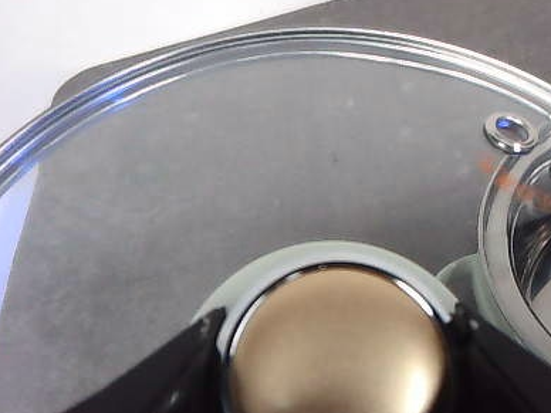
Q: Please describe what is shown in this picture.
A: The picture shows a close view of a transparent lid with a shiny metal rim and a round bronze-coloured knob between dark gripper fingers, above a grey surface, with a shiny metal-rimmed object partly visible at the right.
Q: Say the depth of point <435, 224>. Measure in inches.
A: The camera is 21.9 in from point <435, 224>.
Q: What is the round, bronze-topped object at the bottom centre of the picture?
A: It is the knob of a transparent lid.
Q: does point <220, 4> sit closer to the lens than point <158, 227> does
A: No
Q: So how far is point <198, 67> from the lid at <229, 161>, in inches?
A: Straight line: 19.5 in.
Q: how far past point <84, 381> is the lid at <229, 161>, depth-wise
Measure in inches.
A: Just about 5.1 in.
